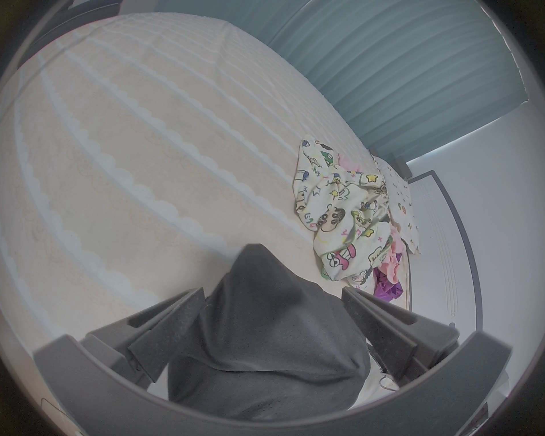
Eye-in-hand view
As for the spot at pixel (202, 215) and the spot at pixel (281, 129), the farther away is the spot at pixel (281, 129).
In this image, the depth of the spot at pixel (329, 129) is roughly 0.506 meters.
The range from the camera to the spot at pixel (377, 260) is 0.238 meters.
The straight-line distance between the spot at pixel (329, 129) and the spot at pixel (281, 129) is 0.341 meters.
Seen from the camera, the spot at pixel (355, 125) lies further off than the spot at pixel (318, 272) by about 0.938 meters.
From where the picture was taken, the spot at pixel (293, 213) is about 0.224 meters away.
